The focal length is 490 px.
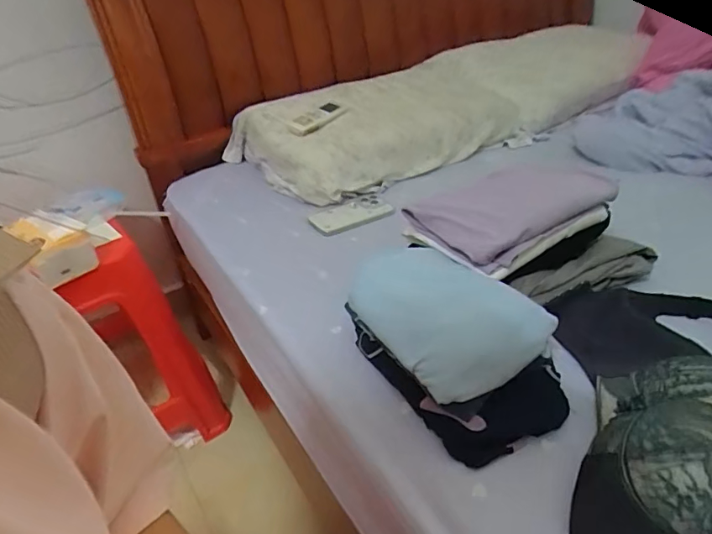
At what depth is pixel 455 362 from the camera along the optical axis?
45.0 cm

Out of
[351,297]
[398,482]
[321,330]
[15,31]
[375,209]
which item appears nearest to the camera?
[398,482]

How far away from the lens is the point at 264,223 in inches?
33.73

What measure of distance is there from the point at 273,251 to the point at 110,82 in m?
0.537

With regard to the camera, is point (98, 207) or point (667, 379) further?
point (98, 207)

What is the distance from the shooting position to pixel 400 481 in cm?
47.1

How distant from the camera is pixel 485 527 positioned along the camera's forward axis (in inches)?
16.37

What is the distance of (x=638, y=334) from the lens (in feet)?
1.809

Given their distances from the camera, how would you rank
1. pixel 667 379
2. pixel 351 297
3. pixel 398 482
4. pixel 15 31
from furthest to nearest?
pixel 15 31
pixel 351 297
pixel 398 482
pixel 667 379

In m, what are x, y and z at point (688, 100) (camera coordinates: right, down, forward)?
(0.640, -0.320, 0.936)

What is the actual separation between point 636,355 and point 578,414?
10.2cm

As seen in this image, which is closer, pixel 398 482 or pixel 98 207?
pixel 398 482

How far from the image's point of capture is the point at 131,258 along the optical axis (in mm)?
887

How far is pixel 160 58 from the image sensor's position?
996 mm

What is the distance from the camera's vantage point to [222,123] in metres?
1.077

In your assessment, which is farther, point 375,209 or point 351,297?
point 375,209

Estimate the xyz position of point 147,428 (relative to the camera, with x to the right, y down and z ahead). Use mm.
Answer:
(-143, 111, 333)

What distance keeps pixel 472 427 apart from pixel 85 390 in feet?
1.117

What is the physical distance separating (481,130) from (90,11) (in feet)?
2.626

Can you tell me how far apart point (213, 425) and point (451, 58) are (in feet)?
3.456

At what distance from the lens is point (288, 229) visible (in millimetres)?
810

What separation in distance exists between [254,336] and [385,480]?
0.348 metres

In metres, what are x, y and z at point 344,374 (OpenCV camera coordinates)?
(-0.014, 0.130, 0.586)
